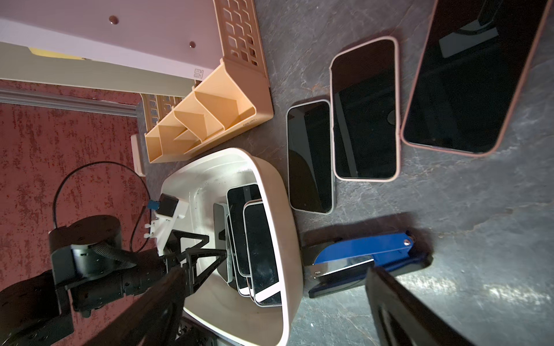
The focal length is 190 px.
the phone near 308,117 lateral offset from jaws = right 49 millimeters
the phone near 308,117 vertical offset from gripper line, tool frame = up 25 millimeters
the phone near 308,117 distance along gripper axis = 226 millimeters
